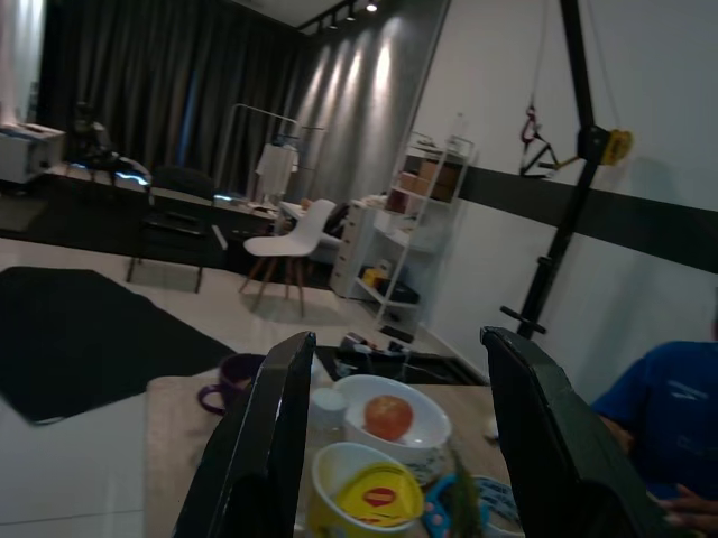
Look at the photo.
[request] Depth of point (371, 427) from the viewer (inches)? Tell me briefly.
[reply] I'd estimate 21.5 inches.
[request] Give an estimate of the distance between point (505, 368) and point (397, 442). [inches] Tell me briefly.
[reply] Best guess: 19.7 inches.
[request] Does point (451, 436) appear deeper in the image than point (505, 368)?
[reply] Yes
[request] please estimate depth for point (421, 499)
[inches] Tell me briefly.
[reply] It's roughly 13.7 inches from the lens.
[request] From where this photo was taken, how far away is point (397, 442) (inches)? Tell me briefly.
[reply] Point (397, 442) sits about 21.8 inches away.
[request] please estimate depth for point (291, 343)
[inches] Tell me briefly.
[reply] About 3.9 inches.
[request] I'd like the distance from the camera to point (263, 425). [inches] Tell me briefly.
[reply] I'd estimate 2.9 inches.
[request] Please give distance of point (371, 427) from point (451, 436). [inches] Tell me briefly.
[reply] Around 5.8 inches.
